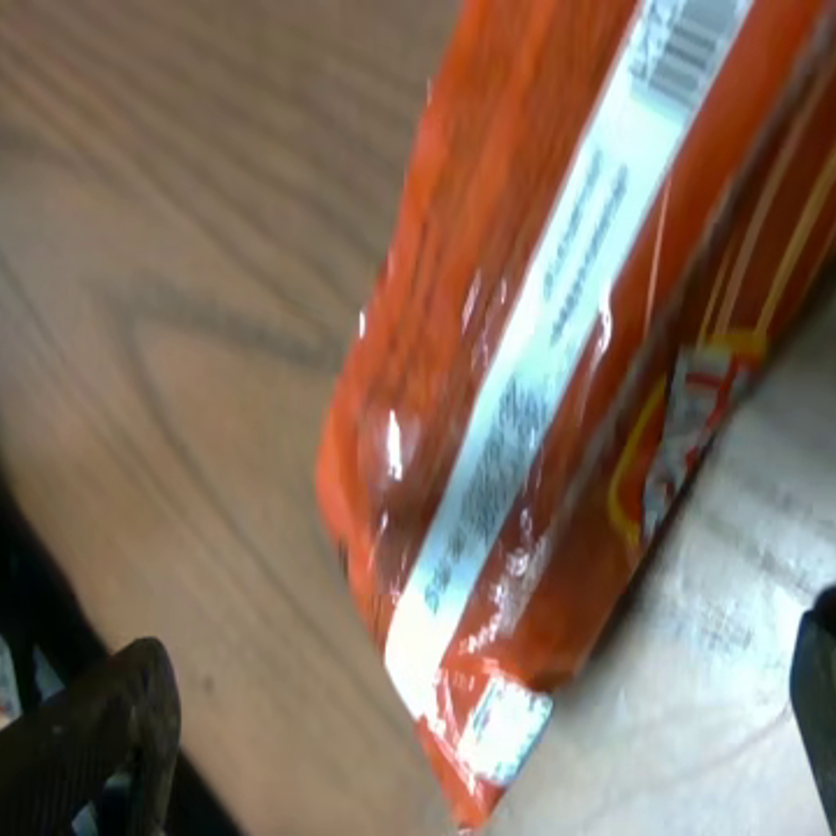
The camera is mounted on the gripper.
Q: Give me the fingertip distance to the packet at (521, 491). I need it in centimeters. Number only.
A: 2.6
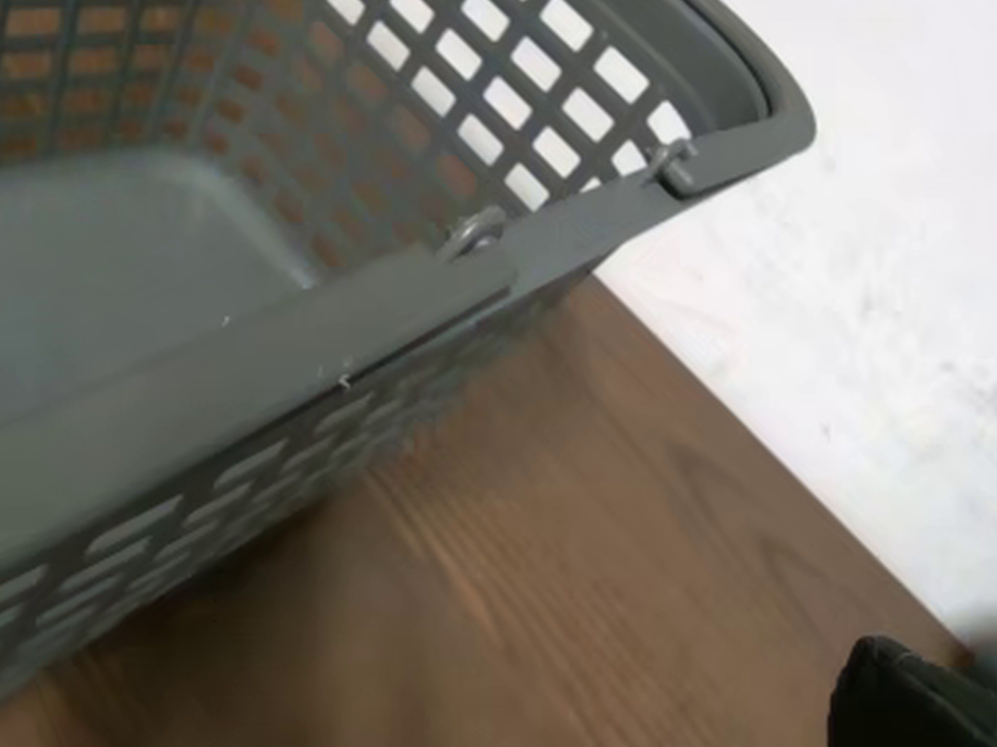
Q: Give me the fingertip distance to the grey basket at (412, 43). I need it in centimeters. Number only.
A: 39.3
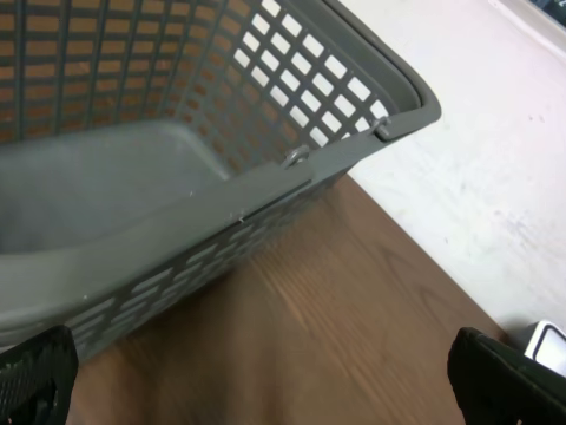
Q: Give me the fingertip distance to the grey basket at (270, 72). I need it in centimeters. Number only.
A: 40.1
